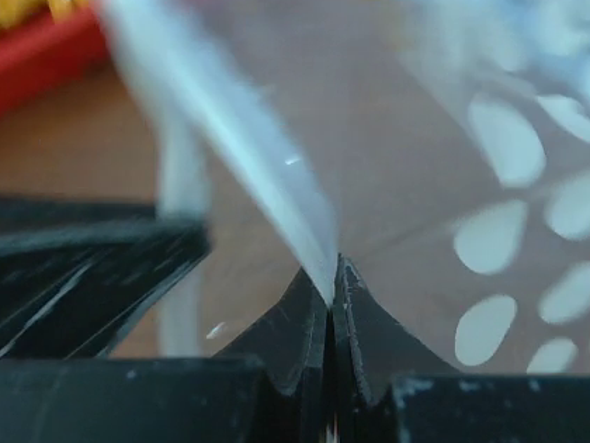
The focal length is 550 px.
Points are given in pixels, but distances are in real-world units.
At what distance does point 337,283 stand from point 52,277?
7.7cm

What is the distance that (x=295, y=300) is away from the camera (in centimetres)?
11.1

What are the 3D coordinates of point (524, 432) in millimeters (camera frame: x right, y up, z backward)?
(13, -12, -31)

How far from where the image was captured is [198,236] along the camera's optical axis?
0.17 meters

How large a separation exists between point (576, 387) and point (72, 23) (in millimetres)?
411

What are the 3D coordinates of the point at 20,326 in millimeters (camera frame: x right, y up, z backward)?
(-70, -27, -147)

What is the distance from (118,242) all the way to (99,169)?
1.066 ft

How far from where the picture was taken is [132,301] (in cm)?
16.4

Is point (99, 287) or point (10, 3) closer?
point (99, 287)

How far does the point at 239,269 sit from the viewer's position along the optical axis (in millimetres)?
408

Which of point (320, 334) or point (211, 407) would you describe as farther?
point (320, 334)

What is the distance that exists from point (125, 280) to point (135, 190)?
29.9cm

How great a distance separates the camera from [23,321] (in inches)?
5.80

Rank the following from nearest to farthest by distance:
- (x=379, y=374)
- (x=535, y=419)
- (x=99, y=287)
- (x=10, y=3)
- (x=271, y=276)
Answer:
(x=535, y=419)
(x=379, y=374)
(x=99, y=287)
(x=271, y=276)
(x=10, y=3)

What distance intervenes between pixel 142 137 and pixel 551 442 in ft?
1.46

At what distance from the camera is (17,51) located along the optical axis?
0.39m

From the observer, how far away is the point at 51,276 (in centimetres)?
14.8

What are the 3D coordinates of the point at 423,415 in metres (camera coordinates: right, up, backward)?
(0.007, -0.011, -0.032)

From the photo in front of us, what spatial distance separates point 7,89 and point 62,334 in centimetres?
37.0

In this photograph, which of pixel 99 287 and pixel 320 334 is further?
pixel 99 287

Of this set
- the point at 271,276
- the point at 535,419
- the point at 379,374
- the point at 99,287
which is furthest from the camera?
the point at 271,276

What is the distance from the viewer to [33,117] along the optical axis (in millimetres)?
483

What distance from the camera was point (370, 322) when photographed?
0.10m
